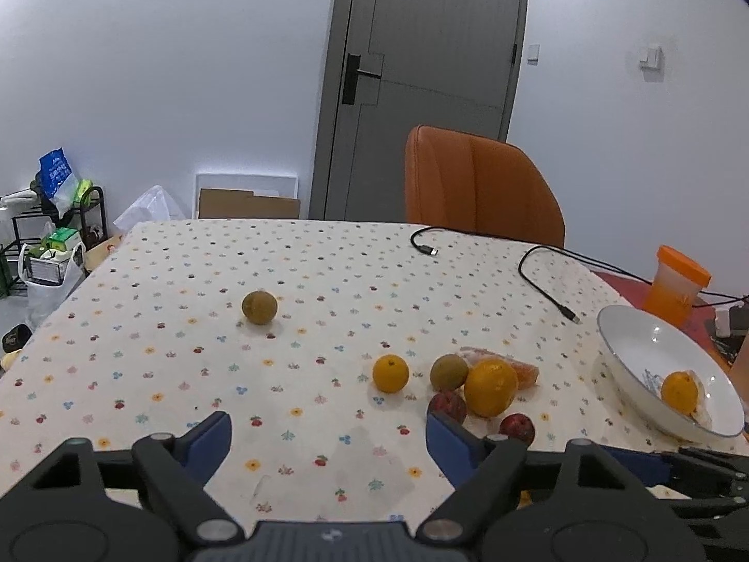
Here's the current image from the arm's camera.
Horizontal direction for moving the brownish fruit at <258, 306> to the dark red fruit at <517, 425>? (left/right)

right

In the wrist camera image, does the small orange fruit at <391, 372> need to be moved right or left to be at the dark red fruit at <517, 425>?

right

Hey, quick question: would the small orange fruit at <391, 372> be narrow enough for the gripper if the fingers open to 0.01 m? Write 1 for yes and 0 for no.

0

Can you tell me if the brownish fruit at <258, 306> is too wide for a gripper that opens to 0.01 m? Write 1 for yes and 0 for no.

1

Regarding the picture, is the dark red fruit at <517, 425> down or up from the brownish fruit at <258, 306>?

down

